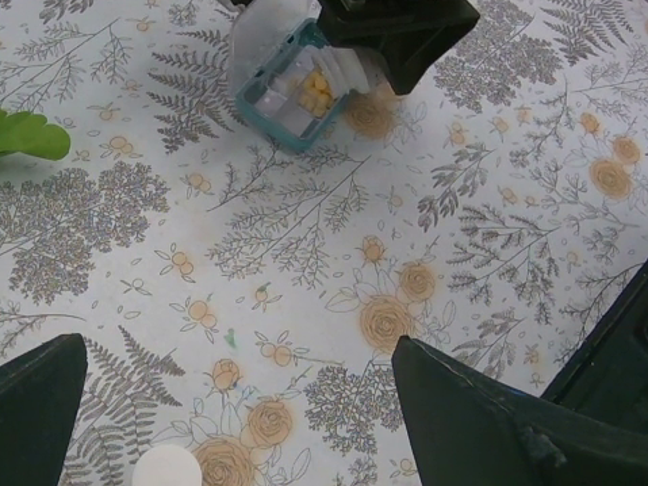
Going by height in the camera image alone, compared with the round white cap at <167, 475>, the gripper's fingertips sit higher.
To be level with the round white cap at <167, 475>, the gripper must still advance 2.6 cm.
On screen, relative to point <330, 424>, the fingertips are higher.
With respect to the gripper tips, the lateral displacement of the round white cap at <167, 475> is 4.3 cm to the left.
